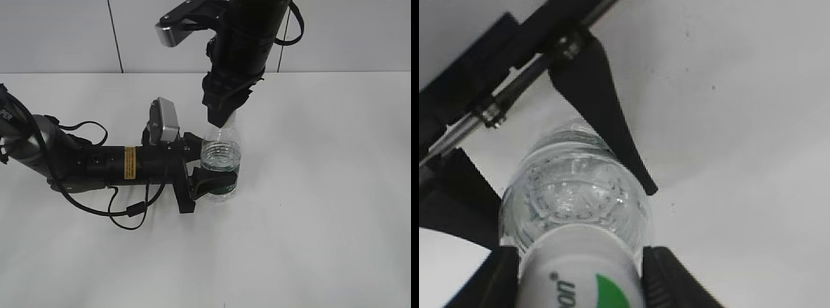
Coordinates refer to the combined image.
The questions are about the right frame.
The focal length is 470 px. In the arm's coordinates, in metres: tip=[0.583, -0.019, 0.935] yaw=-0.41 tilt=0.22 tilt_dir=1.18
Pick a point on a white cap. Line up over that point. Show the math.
White cap: pixel (580, 300)
Spot straight below the gripper: (581, 282)
Offset right in the image ~ 0.000 m
Offset up in the image ~ 0.004 m
Image right, in the arm's axes = (cos(yaw), sin(yaw)) = (cos(-0.41), sin(-0.41)) = (0.917, -0.399)
Image up, in the arm's axes = (-sin(yaw), cos(yaw)) = (0.399, 0.917)
Move = offset right * image right + offset up * image up = 0.000 * (0.917, -0.399) + 0.004 * (0.399, 0.917) = (0.002, 0.004) m
Target = tip + move = (0.583, -0.019) + (0.002, 0.004) = (0.585, -0.015) m
Length of the move = sqrt(0.002**2 + 0.004**2) = 0.004 m
Lined up already (within 0.02 m)? 0.004 < 0.02, so yes
